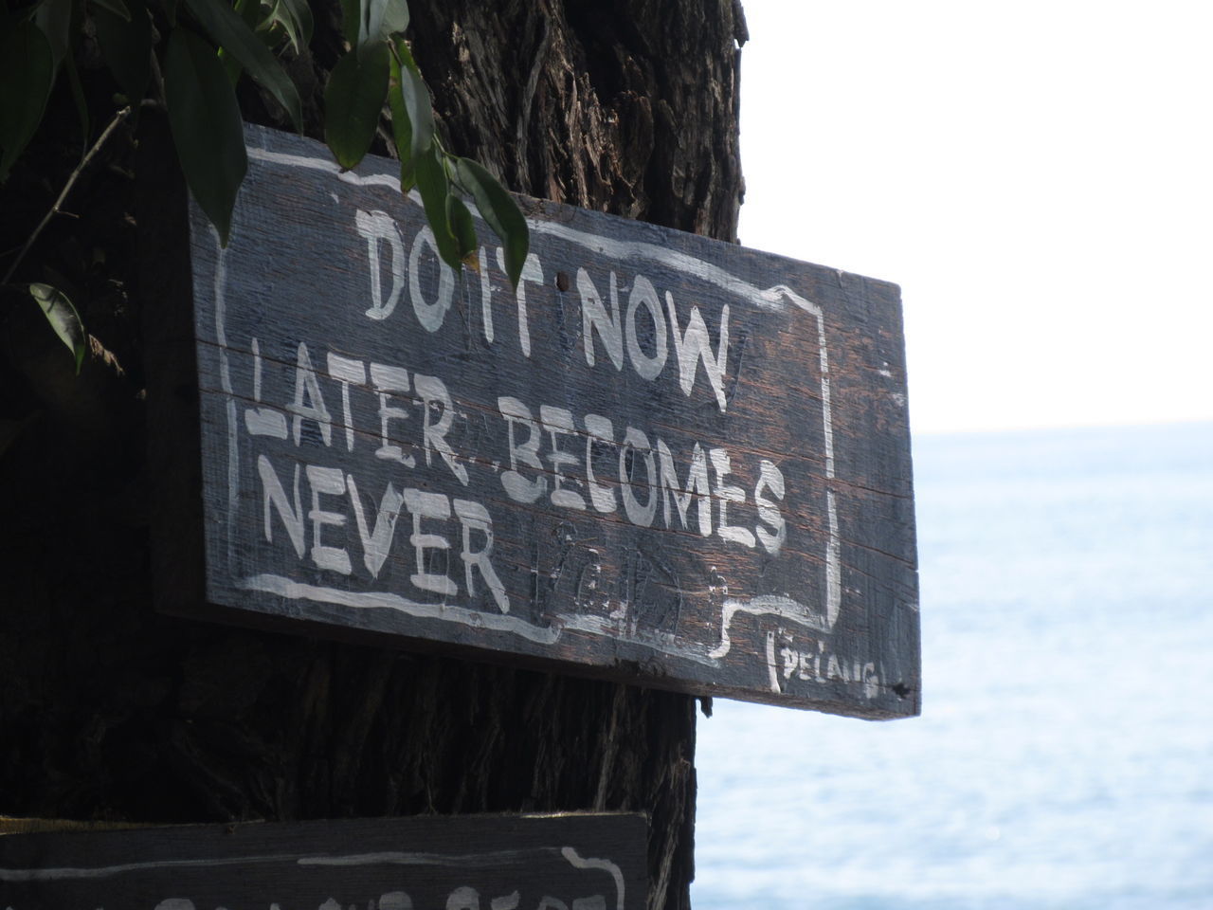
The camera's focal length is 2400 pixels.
* **the green leaf @ [204, 125] longest visible dimension:** 0.13 m
* **length (the weathered wood plank @ [553, 443]):** 0.56 m
* **width (the green leaf @ [204, 125]):** 0.04 m
* **range to the green leaf @ [204, 125]:** 1.46 m
